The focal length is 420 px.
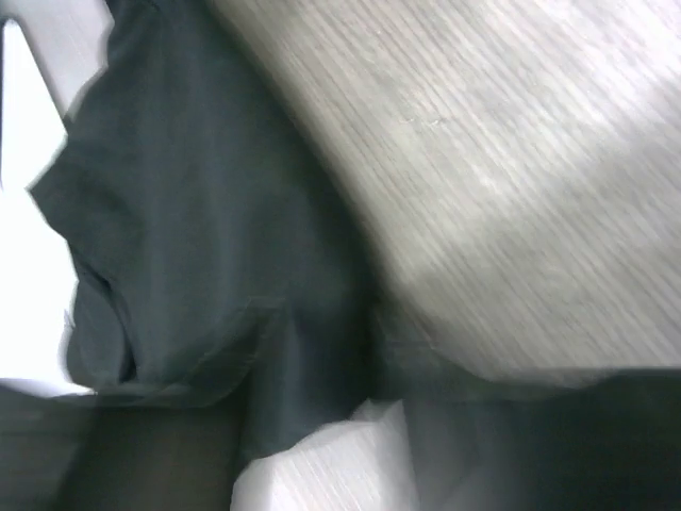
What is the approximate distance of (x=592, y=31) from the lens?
3.67 inches

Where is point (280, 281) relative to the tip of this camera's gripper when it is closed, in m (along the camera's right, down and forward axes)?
(-0.021, -0.009, 0.018)

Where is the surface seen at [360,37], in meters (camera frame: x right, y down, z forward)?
(0.006, -0.071, 0.135)

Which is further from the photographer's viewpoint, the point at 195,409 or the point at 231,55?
the point at 231,55

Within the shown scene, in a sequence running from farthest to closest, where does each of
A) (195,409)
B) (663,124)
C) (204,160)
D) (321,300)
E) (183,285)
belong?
1. (183,285)
2. (204,160)
3. (321,300)
4. (663,124)
5. (195,409)

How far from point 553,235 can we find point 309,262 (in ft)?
0.27

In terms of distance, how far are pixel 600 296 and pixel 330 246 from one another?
8.6cm

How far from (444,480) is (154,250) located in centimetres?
22.0

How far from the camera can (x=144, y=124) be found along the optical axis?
8.89 inches

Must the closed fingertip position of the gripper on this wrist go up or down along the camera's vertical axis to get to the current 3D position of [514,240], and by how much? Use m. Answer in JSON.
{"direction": "up", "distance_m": 0.023}

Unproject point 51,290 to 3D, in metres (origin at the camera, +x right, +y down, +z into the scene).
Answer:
(-0.399, 0.044, 0.568)

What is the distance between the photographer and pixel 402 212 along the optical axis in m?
0.14

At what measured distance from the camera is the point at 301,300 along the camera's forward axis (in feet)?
0.53

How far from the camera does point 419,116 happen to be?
0.419 ft

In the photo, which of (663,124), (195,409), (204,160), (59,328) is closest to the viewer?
(195,409)

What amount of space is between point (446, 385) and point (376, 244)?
0.08 m

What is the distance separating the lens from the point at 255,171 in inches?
6.60

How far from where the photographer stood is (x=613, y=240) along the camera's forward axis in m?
0.10

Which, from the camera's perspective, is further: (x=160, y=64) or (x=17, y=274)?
(x=17, y=274)

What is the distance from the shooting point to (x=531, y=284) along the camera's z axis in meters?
0.12

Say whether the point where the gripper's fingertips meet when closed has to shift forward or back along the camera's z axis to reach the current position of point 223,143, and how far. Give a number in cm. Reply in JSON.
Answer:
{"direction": "forward", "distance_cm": 2.7}

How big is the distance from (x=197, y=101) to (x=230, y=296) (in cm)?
8.9

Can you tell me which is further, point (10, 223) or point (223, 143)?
point (10, 223)

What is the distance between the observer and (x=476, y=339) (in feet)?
0.44

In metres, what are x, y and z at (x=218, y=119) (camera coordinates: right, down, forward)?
(-0.052, -0.059, 0.177)

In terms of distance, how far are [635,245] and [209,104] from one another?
164mm

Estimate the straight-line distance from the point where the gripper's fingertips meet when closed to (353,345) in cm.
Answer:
2.0
